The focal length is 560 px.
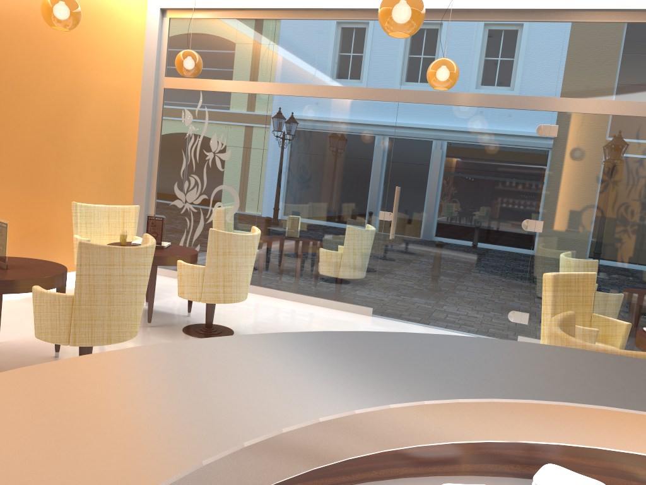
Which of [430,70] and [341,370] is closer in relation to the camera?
[341,370]

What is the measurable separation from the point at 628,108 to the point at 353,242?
3.18m

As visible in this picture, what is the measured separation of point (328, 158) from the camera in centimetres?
669

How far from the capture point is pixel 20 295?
19.1 ft

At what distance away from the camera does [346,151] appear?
6608 millimetres

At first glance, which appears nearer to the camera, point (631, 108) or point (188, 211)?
point (631, 108)

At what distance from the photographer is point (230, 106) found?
7.10 meters

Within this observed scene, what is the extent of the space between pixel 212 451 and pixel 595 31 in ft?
20.0

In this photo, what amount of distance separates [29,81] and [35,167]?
89cm

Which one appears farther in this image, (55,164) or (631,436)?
(55,164)

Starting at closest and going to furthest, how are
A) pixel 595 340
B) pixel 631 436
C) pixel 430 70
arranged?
pixel 631 436, pixel 595 340, pixel 430 70

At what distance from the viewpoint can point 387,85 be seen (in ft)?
20.9

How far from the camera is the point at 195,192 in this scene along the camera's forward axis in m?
7.35

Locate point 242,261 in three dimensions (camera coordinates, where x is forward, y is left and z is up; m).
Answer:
(4.98, 0.72, -0.17)

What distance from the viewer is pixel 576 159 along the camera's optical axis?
227 inches

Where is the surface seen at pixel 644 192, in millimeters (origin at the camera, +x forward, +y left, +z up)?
(5565, -3198, 499)

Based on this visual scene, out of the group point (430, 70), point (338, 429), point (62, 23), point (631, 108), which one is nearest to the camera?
point (338, 429)

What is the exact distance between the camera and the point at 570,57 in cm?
571

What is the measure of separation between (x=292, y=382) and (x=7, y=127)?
565 centimetres

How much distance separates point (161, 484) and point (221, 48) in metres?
6.99

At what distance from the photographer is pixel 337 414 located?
1055mm

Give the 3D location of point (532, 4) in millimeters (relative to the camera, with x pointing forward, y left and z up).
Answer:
(5723, -2139, 2436)

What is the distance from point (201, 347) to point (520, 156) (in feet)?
17.4
